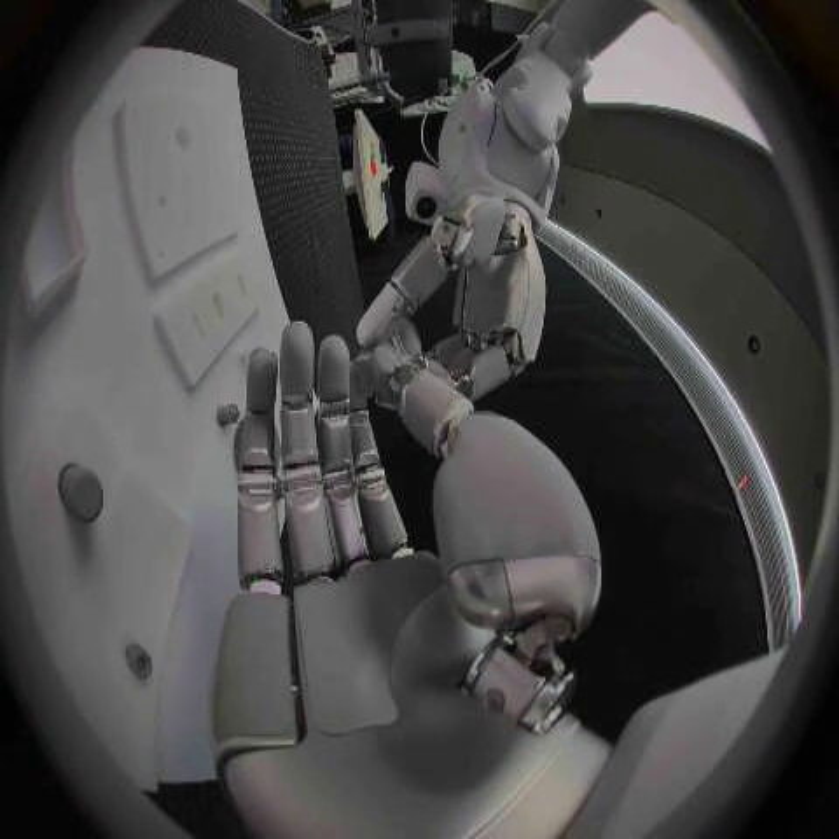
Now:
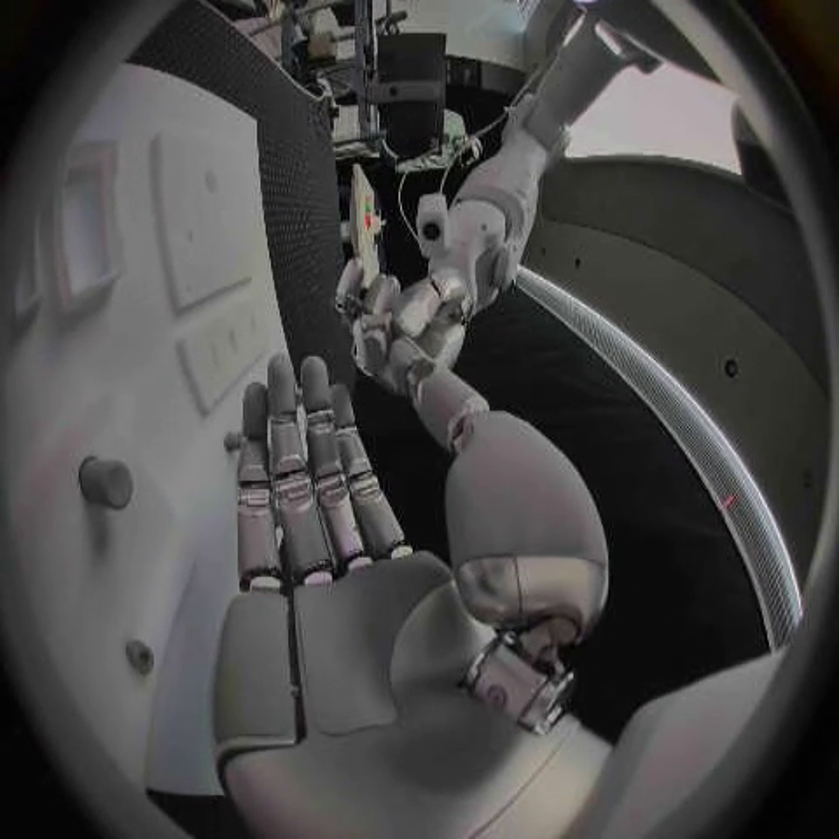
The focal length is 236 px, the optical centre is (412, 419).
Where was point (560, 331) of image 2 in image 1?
[578, 284]
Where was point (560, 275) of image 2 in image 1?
[579, 226]
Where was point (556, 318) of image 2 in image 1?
[575, 271]
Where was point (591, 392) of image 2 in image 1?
[610, 350]
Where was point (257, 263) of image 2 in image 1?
[244, 218]
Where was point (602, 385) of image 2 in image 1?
[621, 344]
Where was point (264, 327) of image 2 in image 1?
[256, 286]
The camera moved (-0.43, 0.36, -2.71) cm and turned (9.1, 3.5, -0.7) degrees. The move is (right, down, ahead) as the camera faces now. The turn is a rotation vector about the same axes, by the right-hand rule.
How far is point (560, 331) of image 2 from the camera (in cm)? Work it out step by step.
Match in image 1: (578, 284)
Lens distortion: too large to triangulate
Depth ≈ 182.7 cm
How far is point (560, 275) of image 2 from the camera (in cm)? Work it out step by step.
Match in image 1: (579, 226)
Lens distortion: too large to triangulate
Depth ≈ 183.7 cm
